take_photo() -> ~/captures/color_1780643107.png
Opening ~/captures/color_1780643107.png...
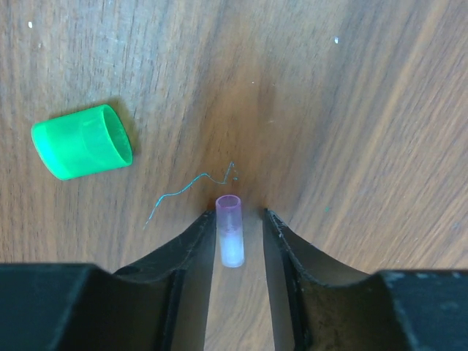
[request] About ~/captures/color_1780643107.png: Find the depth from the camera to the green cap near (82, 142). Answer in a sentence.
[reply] The green cap near (82, 142) sits about 11.2 centimetres away.
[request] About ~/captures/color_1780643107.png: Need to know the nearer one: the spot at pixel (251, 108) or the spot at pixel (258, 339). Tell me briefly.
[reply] Closer: the spot at pixel (251, 108)
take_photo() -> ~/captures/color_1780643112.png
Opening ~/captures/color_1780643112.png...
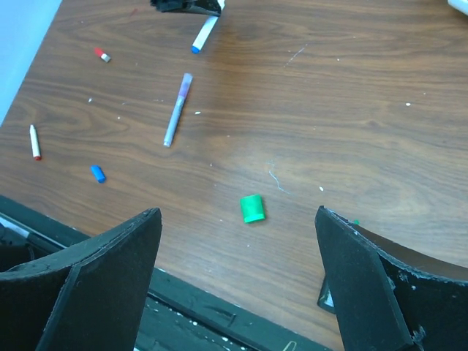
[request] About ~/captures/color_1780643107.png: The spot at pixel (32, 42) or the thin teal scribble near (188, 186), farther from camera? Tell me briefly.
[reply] The thin teal scribble near (188, 186).
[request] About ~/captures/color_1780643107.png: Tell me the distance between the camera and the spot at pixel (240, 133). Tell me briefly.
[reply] Somewhere near 13.1 centimetres.
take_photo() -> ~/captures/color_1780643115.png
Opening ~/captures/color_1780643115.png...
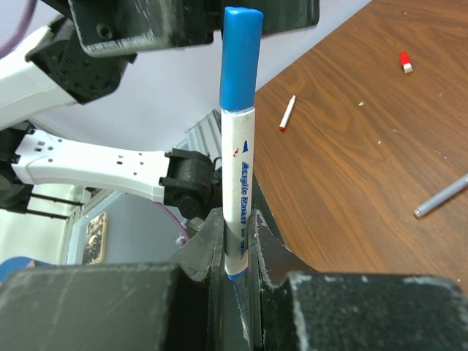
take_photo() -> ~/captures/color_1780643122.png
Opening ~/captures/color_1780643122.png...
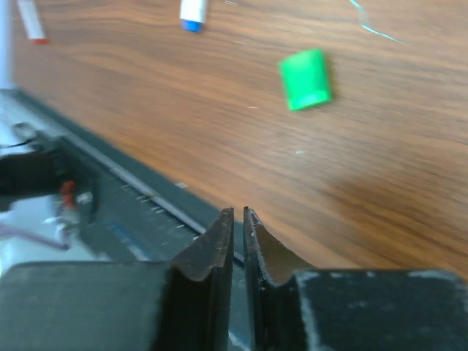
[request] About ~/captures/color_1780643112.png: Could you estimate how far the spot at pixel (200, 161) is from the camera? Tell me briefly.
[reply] 40.6 centimetres, roughly.
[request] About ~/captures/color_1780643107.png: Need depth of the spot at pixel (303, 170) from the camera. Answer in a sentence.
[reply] The camera is 14.3 centimetres from the spot at pixel (303, 170).
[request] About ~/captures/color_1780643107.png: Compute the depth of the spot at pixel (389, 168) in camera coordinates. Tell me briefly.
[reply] Roughly 14.6 centimetres.
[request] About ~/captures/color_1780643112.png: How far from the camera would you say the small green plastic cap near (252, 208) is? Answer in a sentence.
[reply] The small green plastic cap near (252, 208) sits about 34.7 centimetres away.
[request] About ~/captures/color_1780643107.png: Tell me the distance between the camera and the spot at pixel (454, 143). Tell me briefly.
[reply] About 14.3 centimetres from the camera.
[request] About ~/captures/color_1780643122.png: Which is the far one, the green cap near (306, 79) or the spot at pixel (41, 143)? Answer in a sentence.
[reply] The spot at pixel (41, 143) is further away.
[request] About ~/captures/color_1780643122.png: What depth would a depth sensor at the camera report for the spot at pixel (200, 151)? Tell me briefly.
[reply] Looks like 24.7 centimetres.
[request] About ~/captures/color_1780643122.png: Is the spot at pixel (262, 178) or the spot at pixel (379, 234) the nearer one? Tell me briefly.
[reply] Going with the spot at pixel (379, 234).
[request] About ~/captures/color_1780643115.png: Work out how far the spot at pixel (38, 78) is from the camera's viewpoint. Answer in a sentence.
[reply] It's about 24.9 centimetres away.
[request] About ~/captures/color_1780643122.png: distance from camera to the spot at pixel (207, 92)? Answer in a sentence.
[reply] The depth is 23.3 centimetres.
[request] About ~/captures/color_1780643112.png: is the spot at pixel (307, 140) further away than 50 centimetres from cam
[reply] No.
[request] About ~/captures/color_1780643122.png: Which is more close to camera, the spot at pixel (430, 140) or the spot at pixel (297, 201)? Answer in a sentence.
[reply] The spot at pixel (430, 140) is nearer the lens.
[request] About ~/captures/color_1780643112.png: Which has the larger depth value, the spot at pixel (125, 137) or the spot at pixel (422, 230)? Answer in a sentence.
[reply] That would be the spot at pixel (125, 137).
